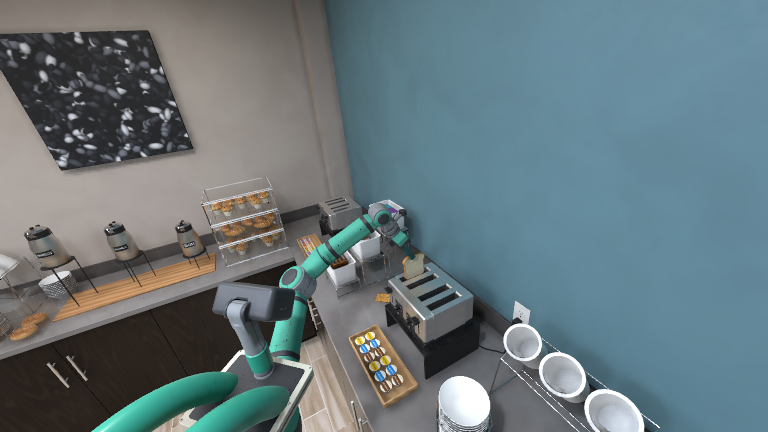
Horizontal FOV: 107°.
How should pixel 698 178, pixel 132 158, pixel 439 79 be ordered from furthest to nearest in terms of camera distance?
1. pixel 132 158
2. pixel 439 79
3. pixel 698 178

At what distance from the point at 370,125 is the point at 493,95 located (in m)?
1.078

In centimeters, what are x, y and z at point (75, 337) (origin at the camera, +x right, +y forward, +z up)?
(-177.4, 165.8, -69.9)

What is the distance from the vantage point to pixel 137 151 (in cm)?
193.8

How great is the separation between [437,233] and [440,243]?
0.057 meters

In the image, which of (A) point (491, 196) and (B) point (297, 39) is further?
(B) point (297, 39)

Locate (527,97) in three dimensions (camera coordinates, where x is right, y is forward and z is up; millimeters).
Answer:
(446, 895, 368)

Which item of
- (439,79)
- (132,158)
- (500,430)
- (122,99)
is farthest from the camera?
(132,158)

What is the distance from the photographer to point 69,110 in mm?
1726

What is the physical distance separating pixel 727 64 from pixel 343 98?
6.776 feet

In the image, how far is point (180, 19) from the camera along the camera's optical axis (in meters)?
1.843

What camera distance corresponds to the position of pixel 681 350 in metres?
0.720

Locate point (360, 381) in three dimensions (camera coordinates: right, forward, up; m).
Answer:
(-0.096, 1.176, -0.675)

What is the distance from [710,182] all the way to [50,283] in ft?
10.056

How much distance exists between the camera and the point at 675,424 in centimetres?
78.0

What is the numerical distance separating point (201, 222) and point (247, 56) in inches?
51.58

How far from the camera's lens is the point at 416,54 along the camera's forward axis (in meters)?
1.313

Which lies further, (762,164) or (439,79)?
(439,79)

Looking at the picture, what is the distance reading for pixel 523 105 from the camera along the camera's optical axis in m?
0.914

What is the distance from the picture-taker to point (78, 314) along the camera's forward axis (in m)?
1.730

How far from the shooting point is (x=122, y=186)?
1.996m

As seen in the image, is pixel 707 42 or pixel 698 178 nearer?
pixel 707 42

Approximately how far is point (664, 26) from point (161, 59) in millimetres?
2465
